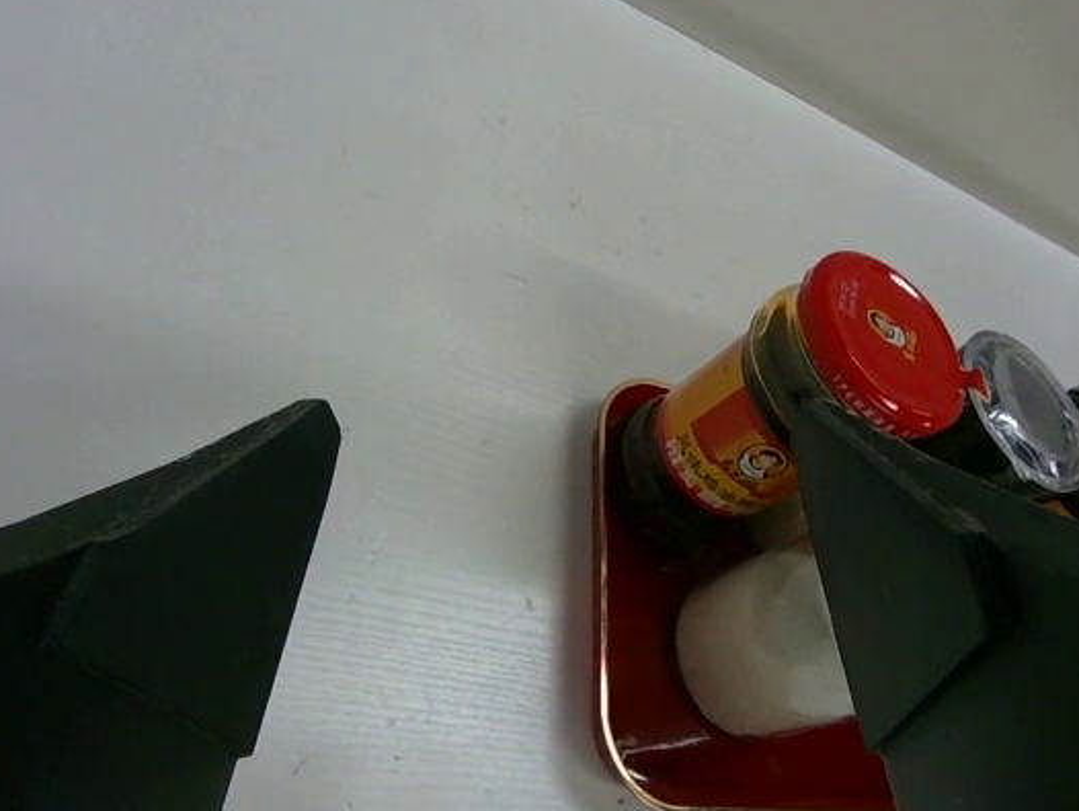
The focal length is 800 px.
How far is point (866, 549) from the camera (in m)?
0.111
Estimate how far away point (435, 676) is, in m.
0.266
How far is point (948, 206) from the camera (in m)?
0.651
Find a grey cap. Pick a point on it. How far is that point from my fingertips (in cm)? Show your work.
Where the fingertips would meet: pixel (560, 419), depth ≈ 14.9 cm
Grey cap: pixel (1026, 411), depth ≈ 27.6 cm
Forward = object depth - fingertip depth = 27.6 - 14.9 = 12.7 cm
Right of the fingertips ≈ 15.8 cm
Down from the fingertips ≈ 1.2 cm
Distance = sqrt(forward^2 + right^2 + down^2) = sqrt(12.7^2 + 15.8^2 + 1.2^2) = 20.3 cm
